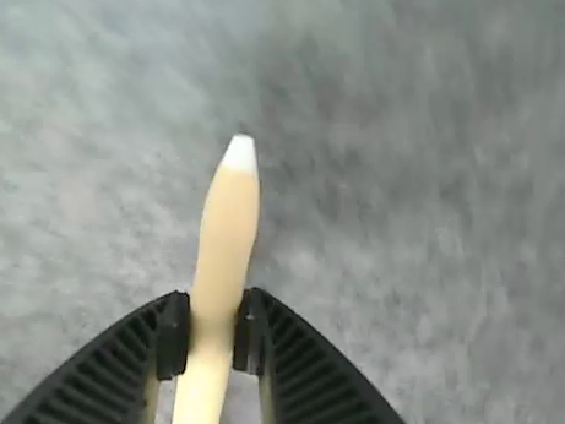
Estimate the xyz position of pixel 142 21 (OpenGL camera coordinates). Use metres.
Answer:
(-0.038, 0.052, -0.151)

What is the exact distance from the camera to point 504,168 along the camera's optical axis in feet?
0.500

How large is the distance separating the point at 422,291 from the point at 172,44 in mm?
99

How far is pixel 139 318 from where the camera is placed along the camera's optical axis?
0.381 feet

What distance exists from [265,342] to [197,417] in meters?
0.036

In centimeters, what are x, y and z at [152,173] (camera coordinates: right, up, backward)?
(-3.8, 1.1, -15.9)

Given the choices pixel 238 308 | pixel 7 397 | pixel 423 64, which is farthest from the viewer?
pixel 7 397

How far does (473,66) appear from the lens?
5.83 inches

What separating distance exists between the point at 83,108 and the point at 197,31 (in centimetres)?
4.0

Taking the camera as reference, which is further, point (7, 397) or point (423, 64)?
point (7, 397)

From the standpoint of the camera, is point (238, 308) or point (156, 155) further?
point (156, 155)

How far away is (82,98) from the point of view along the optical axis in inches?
6.16

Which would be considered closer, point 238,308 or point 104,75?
point 238,308

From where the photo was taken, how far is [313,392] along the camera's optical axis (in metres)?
0.098

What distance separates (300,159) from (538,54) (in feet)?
0.216

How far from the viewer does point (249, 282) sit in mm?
163

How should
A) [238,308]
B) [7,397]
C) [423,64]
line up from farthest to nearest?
1. [7,397]
2. [423,64]
3. [238,308]

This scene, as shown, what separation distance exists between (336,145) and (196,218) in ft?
0.149

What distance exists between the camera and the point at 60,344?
0.559 ft

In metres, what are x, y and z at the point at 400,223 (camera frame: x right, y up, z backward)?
(0.033, -0.003, -0.157)

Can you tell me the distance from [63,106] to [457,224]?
11.7cm

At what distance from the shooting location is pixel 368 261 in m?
0.160

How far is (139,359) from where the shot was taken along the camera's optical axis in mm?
105
